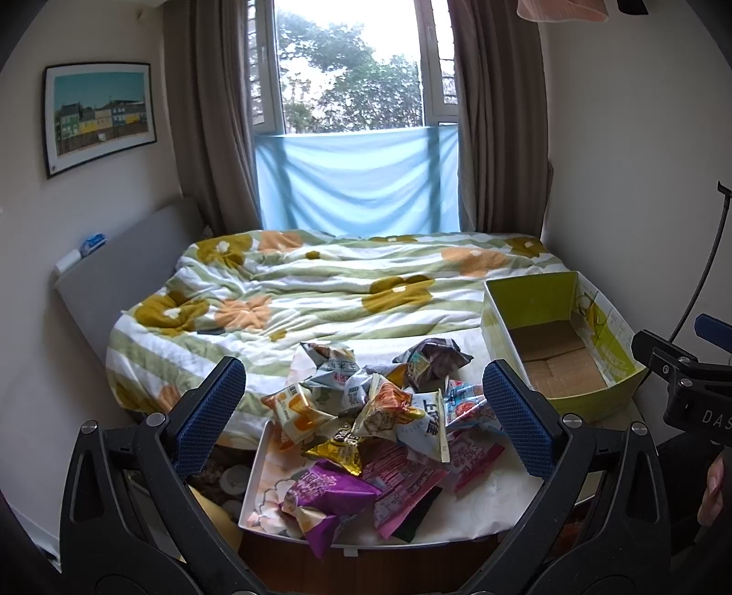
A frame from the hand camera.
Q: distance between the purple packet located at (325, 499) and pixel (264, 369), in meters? Approximately 0.66 meters.
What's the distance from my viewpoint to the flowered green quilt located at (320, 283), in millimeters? About 1201 millimeters from the camera.
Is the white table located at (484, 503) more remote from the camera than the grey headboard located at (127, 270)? no
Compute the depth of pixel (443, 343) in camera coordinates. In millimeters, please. About 496 millimeters from the camera.
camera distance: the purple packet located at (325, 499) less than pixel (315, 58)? yes
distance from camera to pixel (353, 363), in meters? Roughly 0.52 meters from the viewpoint.
